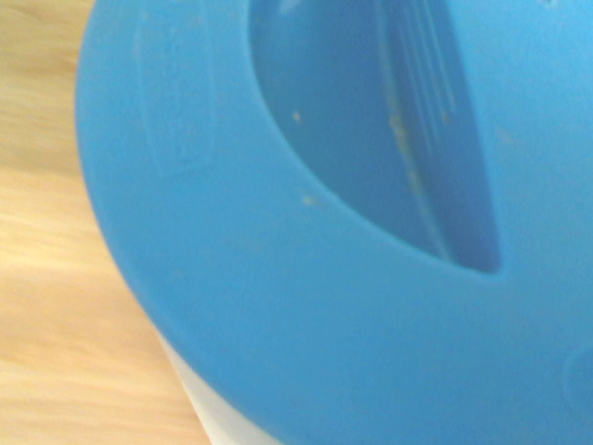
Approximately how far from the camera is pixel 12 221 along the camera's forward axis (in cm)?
35.4

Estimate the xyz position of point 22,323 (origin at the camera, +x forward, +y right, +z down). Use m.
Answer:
(0.341, -0.127, 0.047)

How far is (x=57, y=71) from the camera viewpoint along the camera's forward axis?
1.236 feet

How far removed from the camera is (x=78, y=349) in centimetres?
33.8

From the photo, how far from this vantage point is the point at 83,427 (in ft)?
1.079

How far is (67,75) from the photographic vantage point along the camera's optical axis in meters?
0.376

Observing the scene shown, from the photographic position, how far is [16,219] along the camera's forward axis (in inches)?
13.95

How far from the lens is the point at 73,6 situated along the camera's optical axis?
38.5 centimetres

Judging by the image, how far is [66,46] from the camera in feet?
1.246

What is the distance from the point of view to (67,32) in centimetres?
38.2
